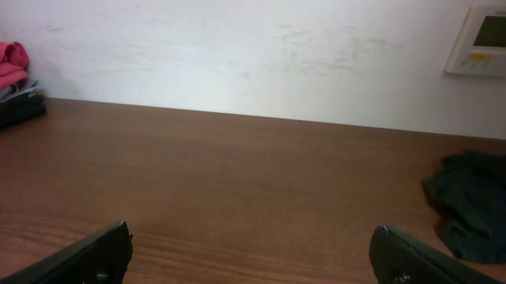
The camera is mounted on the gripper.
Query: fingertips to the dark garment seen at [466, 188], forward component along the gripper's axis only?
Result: 231mm.
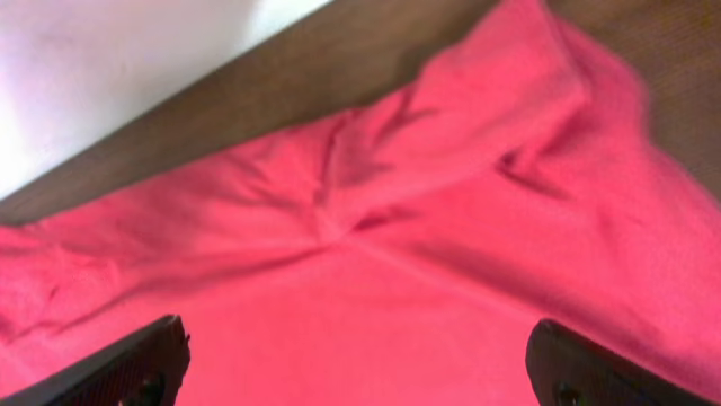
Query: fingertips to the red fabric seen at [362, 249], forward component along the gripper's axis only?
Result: 141mm.
